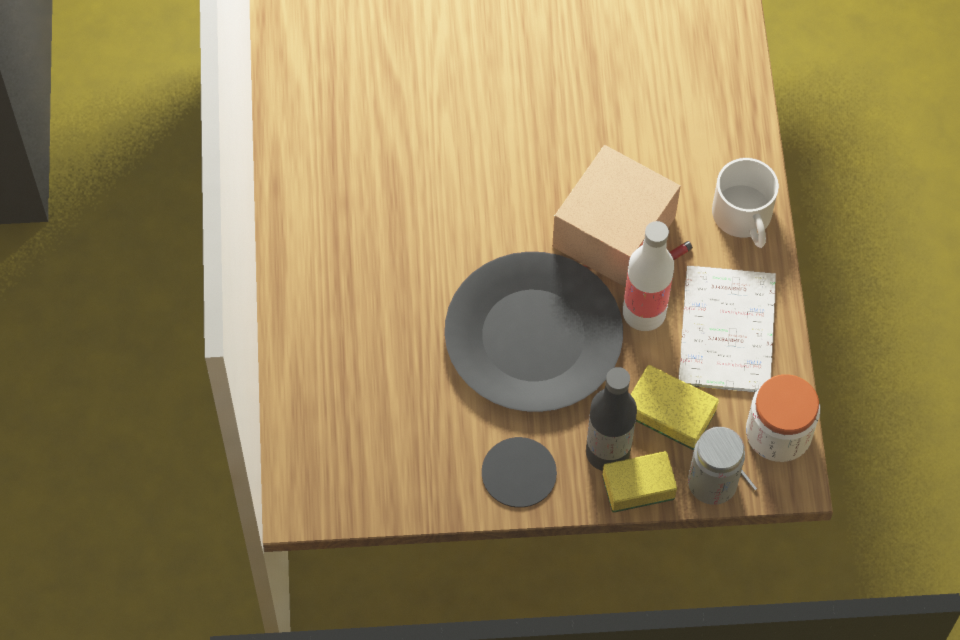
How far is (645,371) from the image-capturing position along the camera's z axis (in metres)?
3.230

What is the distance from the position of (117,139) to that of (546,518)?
52.74 inches

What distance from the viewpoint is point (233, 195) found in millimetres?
2935

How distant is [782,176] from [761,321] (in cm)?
23.9

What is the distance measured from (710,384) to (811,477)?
18.6cm

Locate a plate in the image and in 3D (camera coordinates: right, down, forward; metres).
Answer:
[533, 331], at (0.073, 0.016, 3.290)

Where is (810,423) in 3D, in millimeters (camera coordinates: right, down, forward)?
(431, 135, 3129)

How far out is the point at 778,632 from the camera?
8.314 feet

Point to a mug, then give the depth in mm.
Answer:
(745,199), 3386 mm

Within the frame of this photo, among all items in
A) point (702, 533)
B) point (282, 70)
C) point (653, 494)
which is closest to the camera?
point (653, 494)

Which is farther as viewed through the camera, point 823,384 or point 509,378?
point 823,384

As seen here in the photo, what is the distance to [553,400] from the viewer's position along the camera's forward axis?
10.600 ft

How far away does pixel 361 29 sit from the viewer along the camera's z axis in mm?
3513

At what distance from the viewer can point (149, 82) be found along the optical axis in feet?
13.779

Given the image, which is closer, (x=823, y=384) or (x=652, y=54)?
(x=652, y=54)

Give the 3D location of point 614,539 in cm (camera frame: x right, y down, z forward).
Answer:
(21.5, 35.0, 382.5)

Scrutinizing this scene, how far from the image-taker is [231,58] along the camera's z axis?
3039 mm

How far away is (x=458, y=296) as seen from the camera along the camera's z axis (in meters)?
3.297

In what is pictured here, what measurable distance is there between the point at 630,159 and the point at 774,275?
0.257 metres
